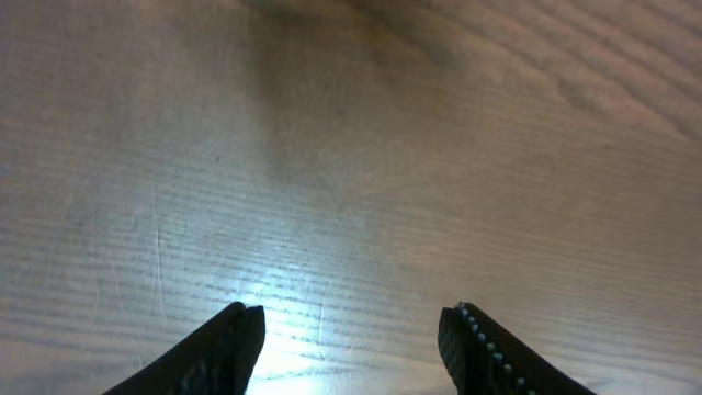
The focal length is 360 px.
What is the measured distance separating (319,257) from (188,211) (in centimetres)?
7.1

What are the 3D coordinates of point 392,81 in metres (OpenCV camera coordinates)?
(0.019, -0.059, 0.180)

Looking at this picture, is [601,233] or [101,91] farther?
[601,233]

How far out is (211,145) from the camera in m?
0.17

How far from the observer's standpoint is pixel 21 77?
148 millimetres

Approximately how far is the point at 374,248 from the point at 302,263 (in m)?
0.04

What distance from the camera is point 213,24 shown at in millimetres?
158

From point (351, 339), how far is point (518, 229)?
12.1 centimetres

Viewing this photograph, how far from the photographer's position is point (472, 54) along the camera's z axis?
0.18m

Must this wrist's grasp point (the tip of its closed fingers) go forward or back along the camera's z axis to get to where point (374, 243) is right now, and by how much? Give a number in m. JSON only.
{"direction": "forward", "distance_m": 0.105}

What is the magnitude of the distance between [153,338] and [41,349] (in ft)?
0.17

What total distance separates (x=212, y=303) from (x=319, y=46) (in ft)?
0.47

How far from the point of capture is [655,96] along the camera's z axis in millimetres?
213

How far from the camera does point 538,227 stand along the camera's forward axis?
0.720ft

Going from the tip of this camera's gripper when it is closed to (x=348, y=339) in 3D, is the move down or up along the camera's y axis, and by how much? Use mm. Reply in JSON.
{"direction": "down", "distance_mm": 51}

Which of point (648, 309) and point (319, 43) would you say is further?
point (648, 309)

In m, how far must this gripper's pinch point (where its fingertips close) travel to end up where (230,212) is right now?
0.11

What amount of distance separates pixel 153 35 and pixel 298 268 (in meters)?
0.13

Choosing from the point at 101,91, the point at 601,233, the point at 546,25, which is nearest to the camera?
the point at 101,91

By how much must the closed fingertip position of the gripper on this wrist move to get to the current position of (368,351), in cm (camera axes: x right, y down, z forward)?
(0.9, 6.0, 12.2)

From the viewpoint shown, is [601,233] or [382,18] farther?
[601,233]

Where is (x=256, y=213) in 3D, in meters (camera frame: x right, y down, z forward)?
(-0.050, 0.008, 0.182)

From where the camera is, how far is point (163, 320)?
18.7cm

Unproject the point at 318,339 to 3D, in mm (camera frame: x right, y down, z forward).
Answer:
(-21, 83, 208)

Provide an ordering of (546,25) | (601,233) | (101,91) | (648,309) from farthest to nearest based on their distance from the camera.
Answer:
(648,309) > (601,233) > (546,25) > (101,91)

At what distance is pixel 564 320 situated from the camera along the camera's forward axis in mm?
243

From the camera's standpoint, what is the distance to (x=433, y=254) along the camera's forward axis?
20.9 centimetres
